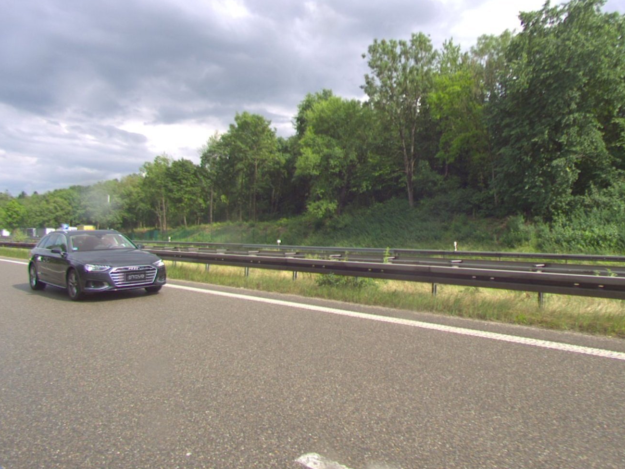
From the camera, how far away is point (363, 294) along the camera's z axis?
925cm

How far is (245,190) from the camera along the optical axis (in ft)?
266

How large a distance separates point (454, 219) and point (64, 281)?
104 feet

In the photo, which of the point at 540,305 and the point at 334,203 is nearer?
the point at 540,305

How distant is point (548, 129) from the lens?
30.6 m

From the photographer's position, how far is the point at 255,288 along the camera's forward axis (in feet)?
37.6

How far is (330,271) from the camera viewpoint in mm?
10331

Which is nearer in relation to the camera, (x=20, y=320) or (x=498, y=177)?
(x=20, y=320)

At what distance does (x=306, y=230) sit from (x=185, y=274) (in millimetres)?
37379

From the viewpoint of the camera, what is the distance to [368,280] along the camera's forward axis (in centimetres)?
991

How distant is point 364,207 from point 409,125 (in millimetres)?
9018

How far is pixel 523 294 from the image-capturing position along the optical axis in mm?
7956

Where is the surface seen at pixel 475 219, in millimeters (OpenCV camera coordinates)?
(13167, -1153, 37518)

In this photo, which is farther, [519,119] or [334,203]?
[334,203]

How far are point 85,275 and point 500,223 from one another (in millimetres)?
30981

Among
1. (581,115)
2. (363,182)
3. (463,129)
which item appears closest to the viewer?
(581,115)

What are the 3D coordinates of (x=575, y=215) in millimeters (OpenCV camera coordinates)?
(17919, -1231, 31082)

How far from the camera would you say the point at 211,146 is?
81.0m

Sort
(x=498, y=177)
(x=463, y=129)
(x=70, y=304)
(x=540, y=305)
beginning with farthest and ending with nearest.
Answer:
(x=463, y=129) → (x=498, y=177) → (x=70, y=304) → (x=540, y=305)

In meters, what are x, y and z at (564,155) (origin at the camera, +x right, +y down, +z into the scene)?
(17.85, -5.40, 32.21)

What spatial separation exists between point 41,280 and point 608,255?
2810cm

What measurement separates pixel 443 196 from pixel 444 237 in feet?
18.7

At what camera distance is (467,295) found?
8.59 meters
